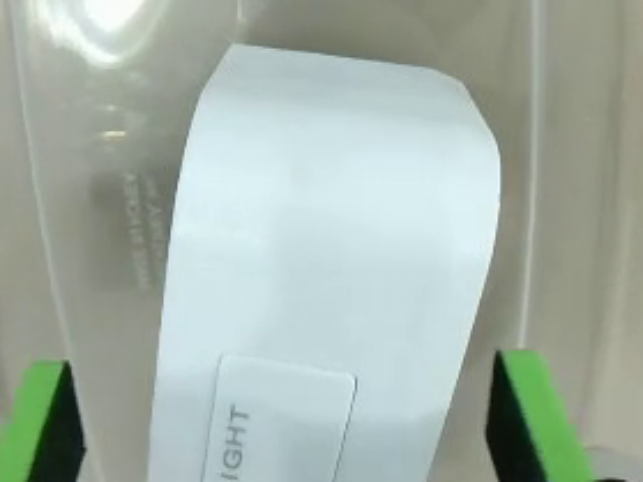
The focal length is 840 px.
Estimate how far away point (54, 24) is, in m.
0.183
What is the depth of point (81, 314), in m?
0.207
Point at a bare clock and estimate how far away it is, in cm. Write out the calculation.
Pixel: (330, 268)
Edge pixels: (160, 347), (455, 385)
Span in the image = sqrt((455 - 160)^2 + (385 - 347)^2) = 297 px
Actual span ≈ 4.5 cm
Distance from the camera = focal length * actual span / span in the image = 840 * 4.5 / 297 = 12.7 cm
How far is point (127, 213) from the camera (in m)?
0.198
